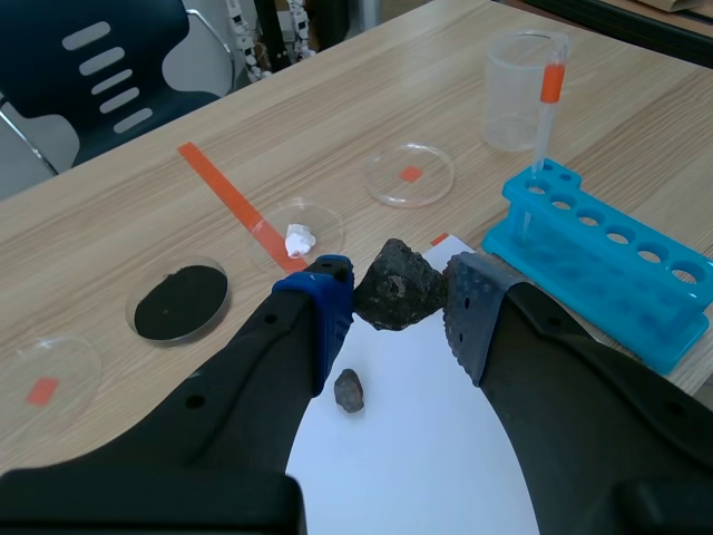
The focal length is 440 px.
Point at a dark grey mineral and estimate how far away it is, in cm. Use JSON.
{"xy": [398, 299], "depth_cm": 14.0}
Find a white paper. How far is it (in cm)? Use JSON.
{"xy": [446, 467], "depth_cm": 27.4}
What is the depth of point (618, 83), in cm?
51.6
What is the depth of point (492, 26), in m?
0.64
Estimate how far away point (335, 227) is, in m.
0.41
